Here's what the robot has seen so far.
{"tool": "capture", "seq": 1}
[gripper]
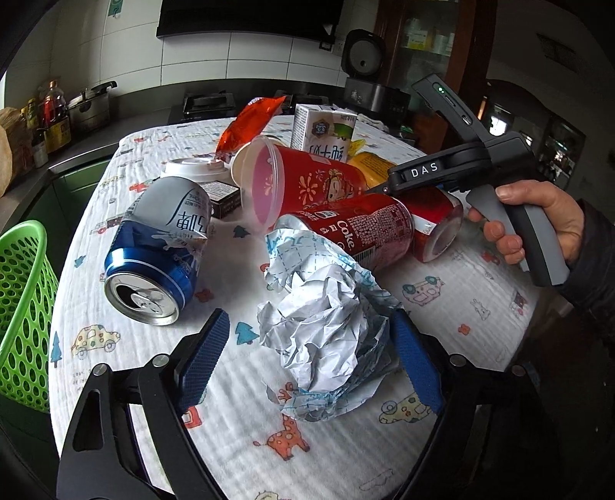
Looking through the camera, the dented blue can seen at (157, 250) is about 11.9cm away.
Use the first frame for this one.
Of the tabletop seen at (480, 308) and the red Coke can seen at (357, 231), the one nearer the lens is the red Coke can.
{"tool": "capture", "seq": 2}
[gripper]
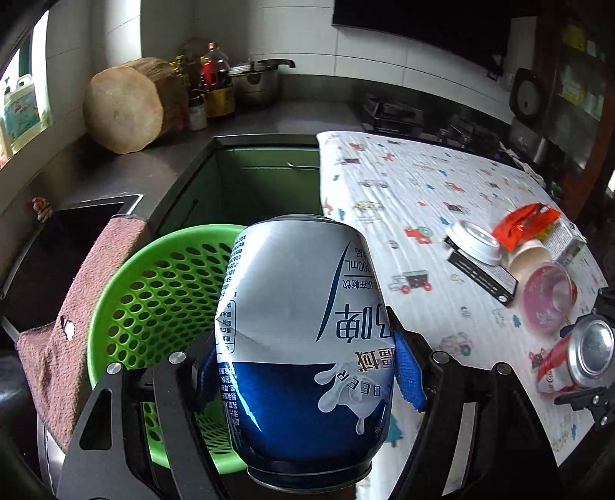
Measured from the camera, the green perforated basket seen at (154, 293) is 26.5cm away.
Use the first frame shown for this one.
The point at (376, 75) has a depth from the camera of 103.5cm.
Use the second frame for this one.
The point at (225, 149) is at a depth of 60.8cm.
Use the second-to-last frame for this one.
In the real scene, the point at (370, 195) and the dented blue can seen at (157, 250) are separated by 15.7cm, point to point.
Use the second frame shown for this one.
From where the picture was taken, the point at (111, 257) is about 26.2cm away.
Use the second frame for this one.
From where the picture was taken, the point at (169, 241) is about 26.1cm away.
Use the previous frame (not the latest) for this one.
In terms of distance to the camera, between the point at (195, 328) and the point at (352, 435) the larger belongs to the point at (195, 328).
